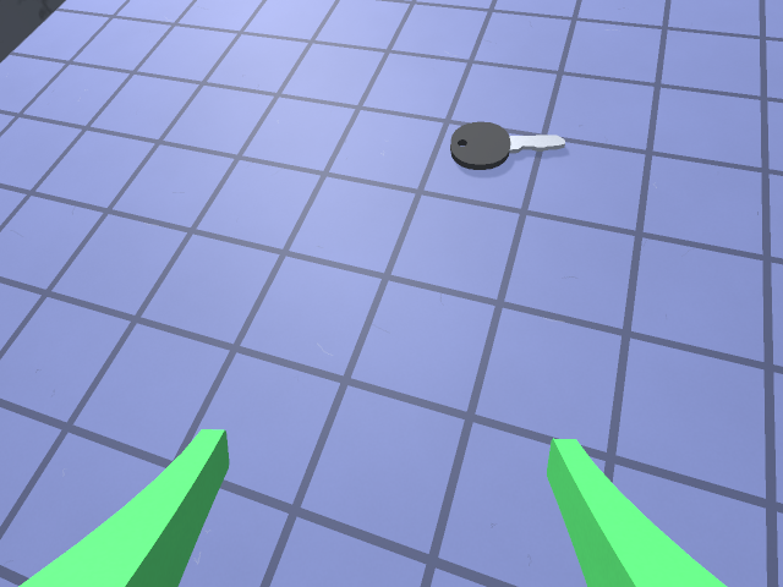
Prompt: If I'm the end effector, what's the offset to the key at (494, 144) from my fingertips?
Response: 4.2cm to the right, 5.2cm up and 13.2cm forward in the hand's frame.

Prompt: how far forward along the tool axis is pixel (72, 323) relative to the finger tips
Response: Approx. 8.6cm.

Prompt: hey which is nearer the gripper tips, pixel (376, 92) or pixel (222, 21)?
Response: Should be pixel (376, 92).

